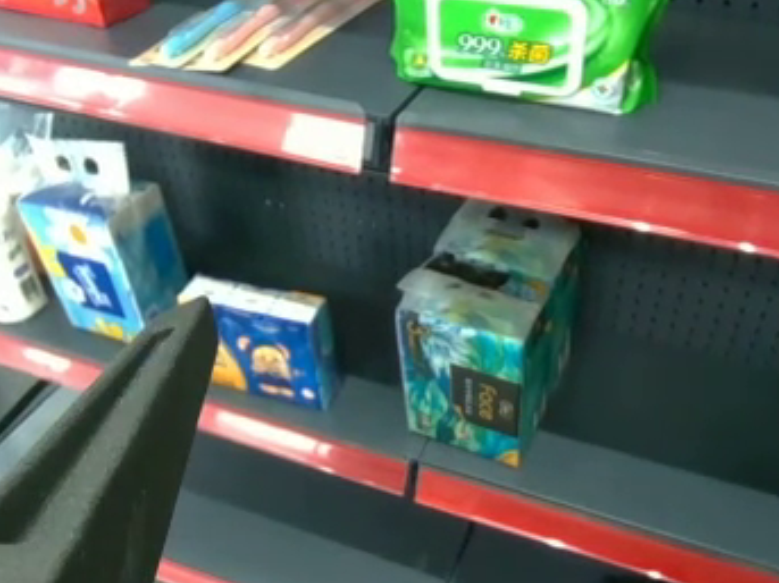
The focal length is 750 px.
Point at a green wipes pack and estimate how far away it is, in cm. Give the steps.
Position in the image: (528, 12)
Opposite edges: (397, 7), (648, 30)
Size in pixels = √((648 − 397)² + (30 − 7)²) = 252 px
Real size ≈ 17.6 cm
Distance from the camera = focal length × real size ÷ size in pixels = 750 × 17.6 ÷ 252 = 52.4 cm
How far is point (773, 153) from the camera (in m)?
0.496
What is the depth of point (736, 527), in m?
0.745
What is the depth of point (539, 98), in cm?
54.4
